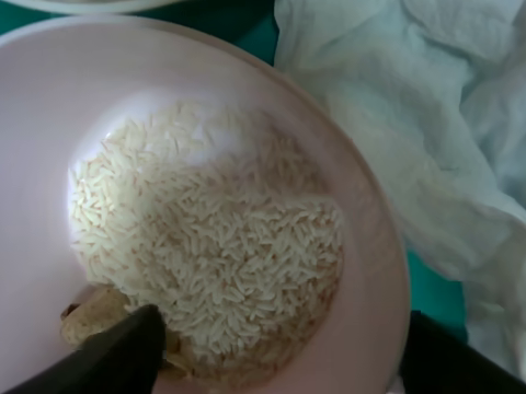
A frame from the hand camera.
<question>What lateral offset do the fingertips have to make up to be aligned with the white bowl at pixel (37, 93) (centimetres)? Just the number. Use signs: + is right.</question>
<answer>-5.6</answer>
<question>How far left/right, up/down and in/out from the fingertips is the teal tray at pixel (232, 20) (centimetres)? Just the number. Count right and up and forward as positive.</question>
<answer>-1.4, 7.3, 4.7</answer>
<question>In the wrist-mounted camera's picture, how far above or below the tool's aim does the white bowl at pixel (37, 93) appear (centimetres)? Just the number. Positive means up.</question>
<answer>5.8</answer>
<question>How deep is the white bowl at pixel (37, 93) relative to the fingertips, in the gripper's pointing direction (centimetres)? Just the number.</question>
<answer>1.4</answer>
